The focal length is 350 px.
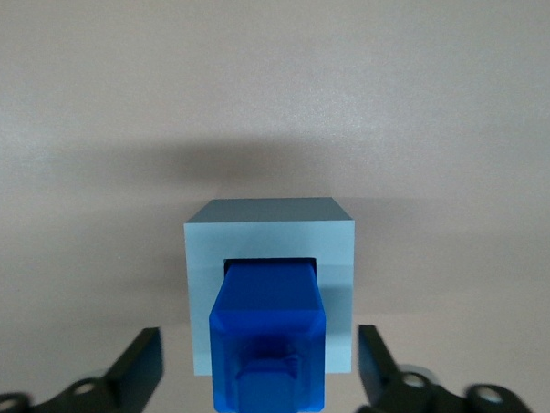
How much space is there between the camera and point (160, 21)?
0.799 ft

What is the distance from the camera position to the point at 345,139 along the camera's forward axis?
0.255 meters

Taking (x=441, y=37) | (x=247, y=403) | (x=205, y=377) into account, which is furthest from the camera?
(x=205, y=377)

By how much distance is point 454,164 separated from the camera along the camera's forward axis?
0.257m

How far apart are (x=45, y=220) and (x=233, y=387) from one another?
213 millimetres

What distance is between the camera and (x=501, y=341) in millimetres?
280

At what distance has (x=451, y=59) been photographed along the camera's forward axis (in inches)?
9.65

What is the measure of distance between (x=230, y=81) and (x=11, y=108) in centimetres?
15.8

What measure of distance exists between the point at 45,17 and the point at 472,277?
366 mm

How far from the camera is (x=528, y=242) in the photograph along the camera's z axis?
10.49 inches

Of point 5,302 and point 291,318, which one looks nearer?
point 291,318

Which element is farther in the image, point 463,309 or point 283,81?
point 463,309

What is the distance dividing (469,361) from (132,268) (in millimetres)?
282

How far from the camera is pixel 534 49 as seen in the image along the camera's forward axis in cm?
24.3

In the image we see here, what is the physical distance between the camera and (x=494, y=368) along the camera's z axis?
0.284 m

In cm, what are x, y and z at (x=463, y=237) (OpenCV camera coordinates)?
(14.6, 2.4, 26.6)

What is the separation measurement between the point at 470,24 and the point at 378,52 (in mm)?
68

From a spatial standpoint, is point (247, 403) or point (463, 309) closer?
point (247, 403)

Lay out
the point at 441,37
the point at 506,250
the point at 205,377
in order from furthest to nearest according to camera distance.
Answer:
the point at 205,377, the point at 506,250, the point at 441,37

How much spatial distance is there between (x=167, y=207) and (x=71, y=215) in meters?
0.073

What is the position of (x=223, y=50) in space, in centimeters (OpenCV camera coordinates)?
(-3.6, -11.0, 24.6)

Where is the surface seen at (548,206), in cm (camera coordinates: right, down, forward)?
(21.0, 0.0, 26.2)

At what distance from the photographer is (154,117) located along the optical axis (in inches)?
10.01
